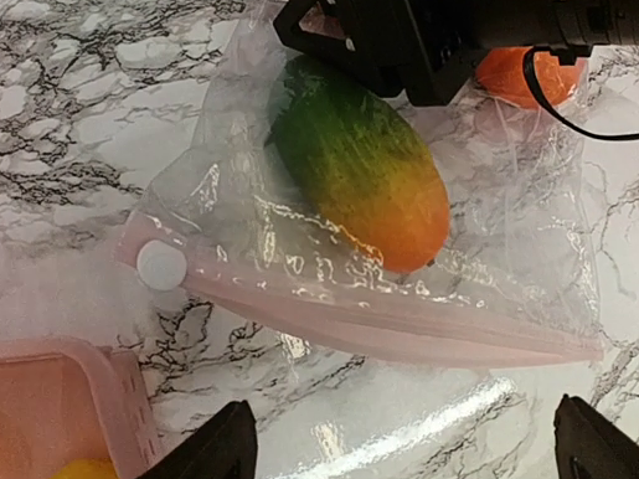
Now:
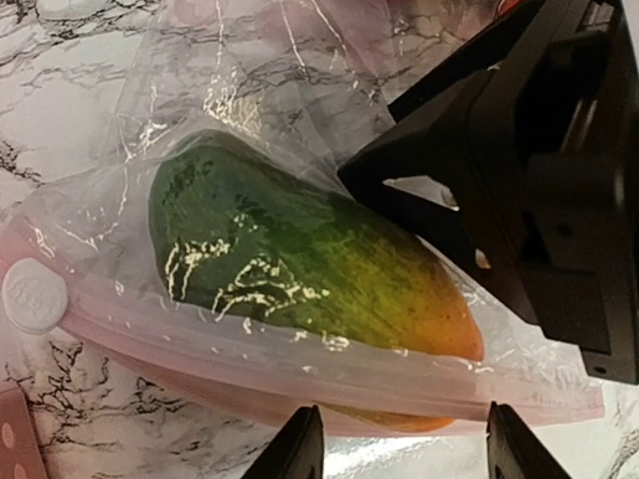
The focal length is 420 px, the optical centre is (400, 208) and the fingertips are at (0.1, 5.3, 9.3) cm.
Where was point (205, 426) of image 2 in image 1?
[282, 366]
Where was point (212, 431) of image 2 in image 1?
[287, 369]
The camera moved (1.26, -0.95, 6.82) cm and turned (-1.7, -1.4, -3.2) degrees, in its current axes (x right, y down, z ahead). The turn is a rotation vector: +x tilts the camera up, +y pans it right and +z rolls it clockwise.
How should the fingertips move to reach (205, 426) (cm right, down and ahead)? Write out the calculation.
Match in image 1: (282, 366)
Lens distortion: too large to triangulate
Depth by eye: about 12.5 cm
Right of the camera: about -7.0 cm
Down from the camera: about 7.8 cm
From the fingertips = (right, down, depth) - fingertips = (-7.0, 7.8, 12.5) - (0.1, 5.3, 9.3) = (-7.1, 2.5, 3.2) cm
Between the fingers? no
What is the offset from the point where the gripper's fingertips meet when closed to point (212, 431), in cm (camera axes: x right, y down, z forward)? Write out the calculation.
Match in image 1: (287, 369)
Lens distortion: too large to triangulate
Depth by eye: about 12.6 cm
Right of the camera: about -6.8 cm
Down from the camera: about 8.0 cm
From the fingertips = (right, down, depth) - fingertips = (-6.8, 8.0, 12.6) - (0.1, 5.3, 9.3) = (-6.9, 2.7, 3.3) cm
Between the fingers? no
